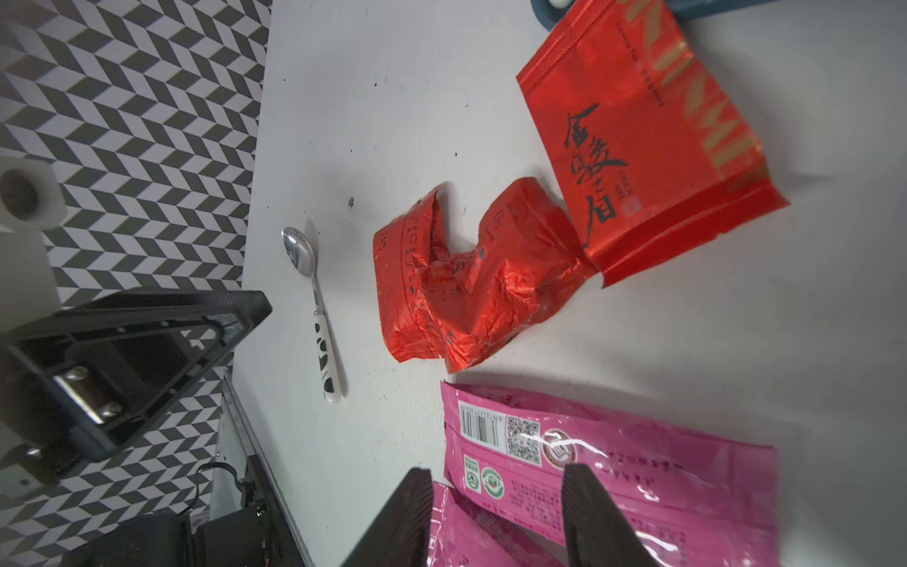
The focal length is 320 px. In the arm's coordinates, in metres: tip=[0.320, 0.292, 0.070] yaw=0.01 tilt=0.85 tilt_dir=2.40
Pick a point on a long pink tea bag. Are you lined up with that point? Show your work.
Long pink tea bag: at (691, 485)
Where the gripper would land if lowered straight down: (553, 436)
Gap right in the picture ≈ 0.045 m
Gap up in the picture ≈ -0.005 m
Picture right, in the arm's axes = (cos(yaw), sin(yaw)) = (cos(0.01), sin(0.01)) = (1.000, 0.010)
Picture up, in the arm's axes = (-sin(yaw), cos(yaw)) = (-0.010, 1.000)
Move = gap right × picture right + gap up × picture up = 0.045 × (1.000, 0.010) + (-0.005) × (-0.010, 1.000) = (0.045, -0.005) m
New position = tip + move = (0.320, 0.292) + (0.045, -0.005) = (0.365, 0.287) m
Distance to move = √(0.045² + (-0.005)²) = 0.045 m
Lined up (within 0.02 m)? 0.045 ≥ 0.02, so no
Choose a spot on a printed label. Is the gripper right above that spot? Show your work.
Printed label: at (470, 465)
Where the gripper would land if lowered straight down: (553, 436)
Gap right in the picture ≈ -0.045 m
Gap up in the picture ≈ -0.023 m
Picture right, in the arm's axes = (cos(yaw), sin(yaw)) = (cos(0.01), sin(0.01)) = (1.000, 0.010)
Picture up, in the arm's axes = (-sin(yaw), cos(yaw)) = (-0.010, 1.000)
Move = gap right × picture right + gap up × picture up = -0.045 × (1.000, 0.010) + (-0.023) × (-0.010, 1.000) = (-0.045, -0.023) m
New position = tip + move = (0.320, 0.292) + (-0.045, -0.023) = (0.275, 0.269) m
Distance to move = √((-0.045)² + (-0.023)²) = 0.051 m
Lined up (within 0.02 m)? 0.051 ≥ 0.02, so no
